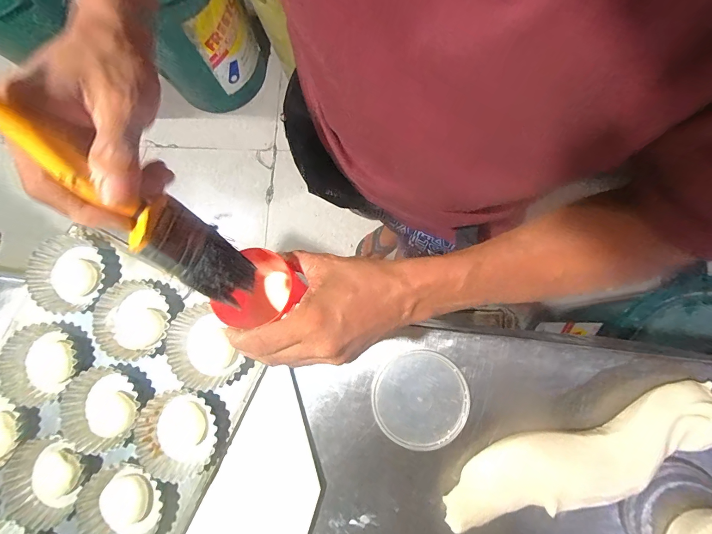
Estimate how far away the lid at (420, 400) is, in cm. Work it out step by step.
Endpoints: (420, 348), (420, 451)
Actual span ≈ 12.8 cm
Span in the image = 451 - 348 = 103 px
Focal length ≈ 340 px
Distance = focal length · actual span / span in the image = 340 · 12.8 / 103 = 42.3 cm
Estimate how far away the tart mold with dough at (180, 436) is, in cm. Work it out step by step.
Endpoints: (175, 390), (175, 483)
Actual span ≈ 11.1 cm
Span in the image = 483 - 390 = 93 px
Distance = focal length · actual span / span in the image = 340 · 11.1 / 93 = 40.6 cm
